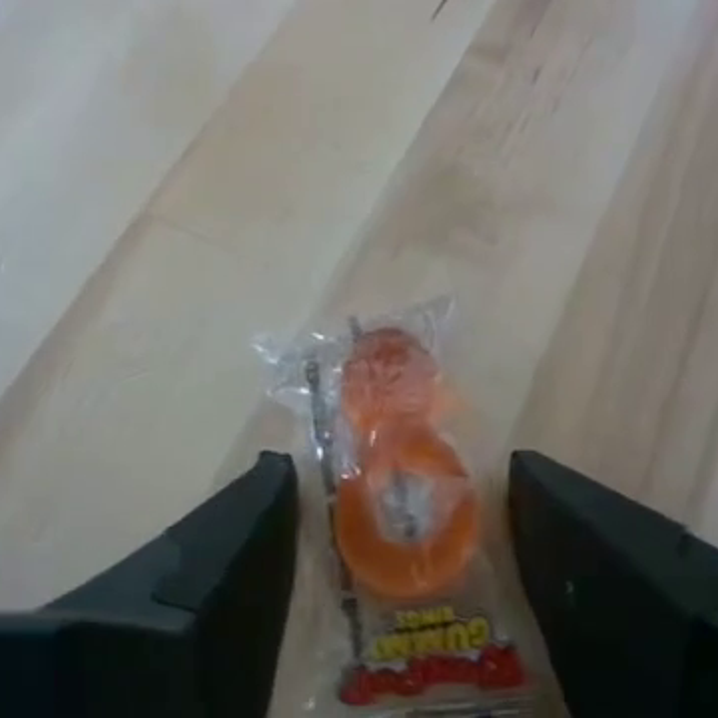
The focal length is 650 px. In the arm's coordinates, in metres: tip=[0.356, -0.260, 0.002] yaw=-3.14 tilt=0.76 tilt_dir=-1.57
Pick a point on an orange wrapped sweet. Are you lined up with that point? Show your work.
Orange wrapped sweet: pixel (389, 507)
Going straight down, the gripper lands at: (406, 478)
Error right in the image ≈ -0.003 m
Error up in the image ≈ -0.005 m
Image right, in the arm's axes = (cos(yaw), sin(yaw)) = (cos(-3.14), sin(-3.14)) = (-1.000, -0.002)
Image up, in the arm's axes = (-sin(yaw), cos(yaw)) = (0.002, -1.000)
Move = error right × image right + error up × image up = -0.003 × (-1.000, -0.002) + (-0.005) × (0.002, -1.000) = (0.003, 0.005) m
Target = tip + move = (0.356, -0.260) + (0.003, 0.005) = (0.359, -0.255) m
Length of the move = √(0.003² + 0.005²) = 0.006 m
Lined up (within 0.02 m)? 0.006 < 0.02, so yes
